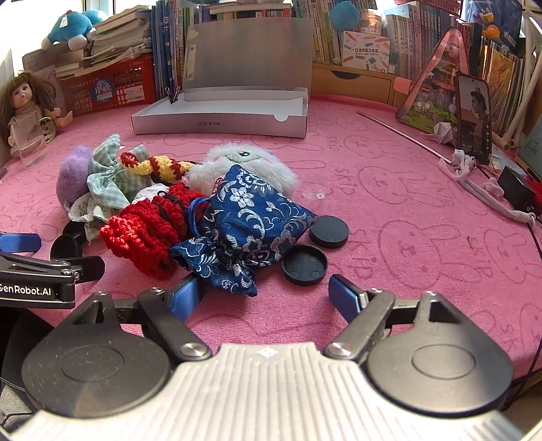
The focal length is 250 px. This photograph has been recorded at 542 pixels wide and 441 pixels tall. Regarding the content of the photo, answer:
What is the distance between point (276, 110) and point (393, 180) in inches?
11.04

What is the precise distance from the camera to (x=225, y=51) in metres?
0.517

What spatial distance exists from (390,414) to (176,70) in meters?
0.726

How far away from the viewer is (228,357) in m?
0.054

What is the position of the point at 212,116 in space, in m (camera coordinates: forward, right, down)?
(0.357, -0.084, -0.150)

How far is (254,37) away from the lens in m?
0.496

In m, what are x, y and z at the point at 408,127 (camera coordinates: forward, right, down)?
(0.449, 0.294, -0.185)

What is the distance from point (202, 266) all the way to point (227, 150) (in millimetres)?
127

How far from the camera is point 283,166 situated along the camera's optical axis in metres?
0.223

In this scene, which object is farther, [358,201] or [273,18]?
[273,18]

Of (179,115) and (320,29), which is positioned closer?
(179,115)

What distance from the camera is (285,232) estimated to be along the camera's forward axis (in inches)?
6.82

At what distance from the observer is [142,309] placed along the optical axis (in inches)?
3.02

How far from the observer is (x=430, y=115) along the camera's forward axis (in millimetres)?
418

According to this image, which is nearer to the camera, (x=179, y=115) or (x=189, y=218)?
(x=189, y=218)

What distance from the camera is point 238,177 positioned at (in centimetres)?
18.1

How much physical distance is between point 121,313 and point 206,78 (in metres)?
0.607

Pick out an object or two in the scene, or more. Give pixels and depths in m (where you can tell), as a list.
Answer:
- checked cloth (114, 180): 0.212 m
- open grey box (220, 117): 0.356 m
- purple fluffy ball (71, 172): 0.190 m
- blue bag (242, 229): 0.162 m
- white fluffy toy (238, 159)
